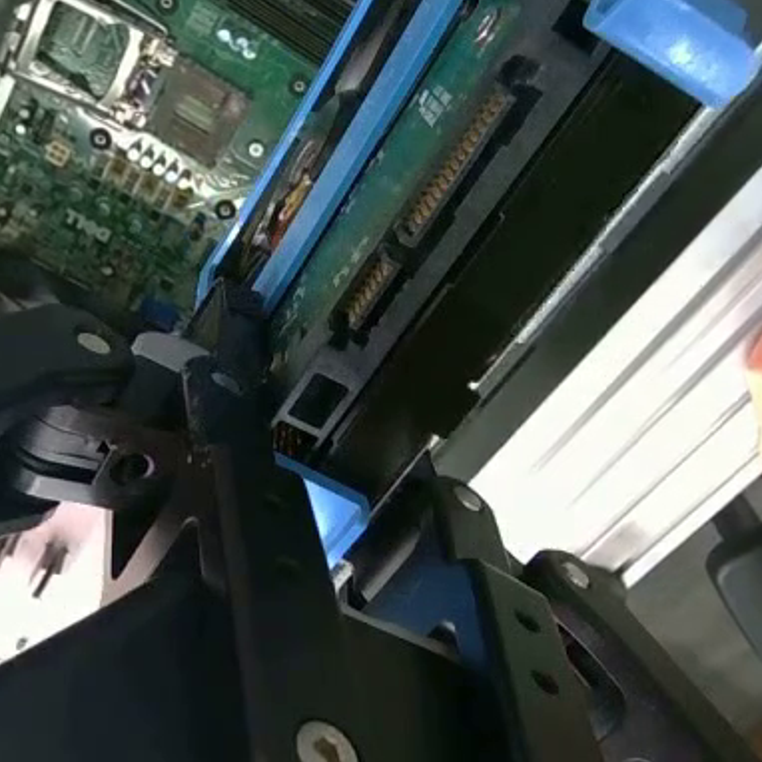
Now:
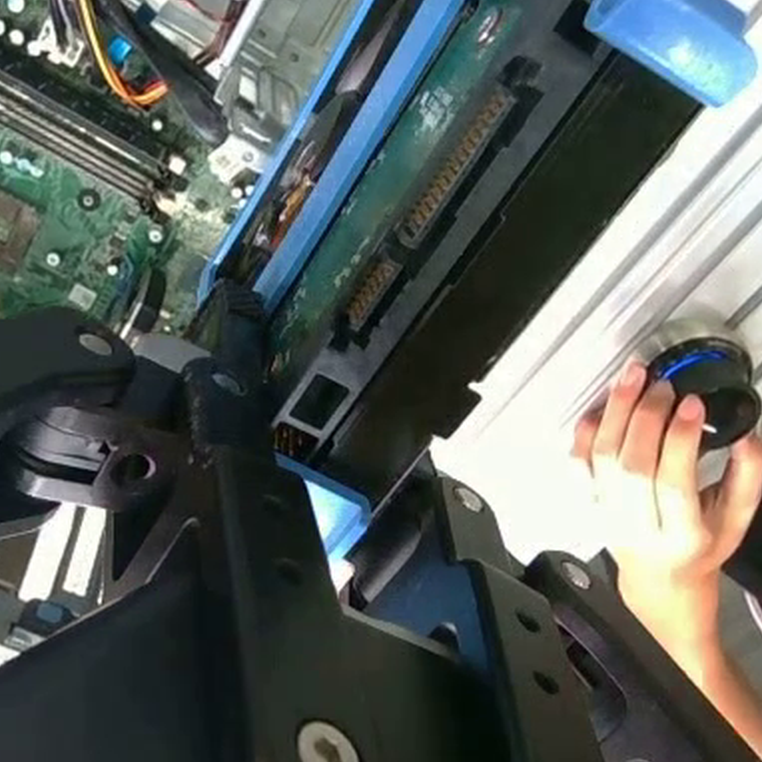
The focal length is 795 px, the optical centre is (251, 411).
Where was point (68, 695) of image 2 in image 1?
on the gripper
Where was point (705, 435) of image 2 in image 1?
out of view
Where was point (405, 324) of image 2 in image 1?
moved
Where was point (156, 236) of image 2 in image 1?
hidden
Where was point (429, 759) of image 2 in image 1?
on the gripper
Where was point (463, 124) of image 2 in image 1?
moved
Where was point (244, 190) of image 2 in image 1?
hidden
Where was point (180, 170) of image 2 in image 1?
hidden
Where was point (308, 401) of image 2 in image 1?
moved
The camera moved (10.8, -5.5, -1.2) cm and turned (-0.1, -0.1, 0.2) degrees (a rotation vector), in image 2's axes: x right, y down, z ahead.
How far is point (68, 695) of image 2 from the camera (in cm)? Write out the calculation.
Same point in image 1: it moves with the camera, so can't triangulate
Depth ≈ 6.6 cm
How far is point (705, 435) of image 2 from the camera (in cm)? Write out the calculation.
Same point in image 1: out of view, so can't triangulate
Depth ≈ 43.7 cm
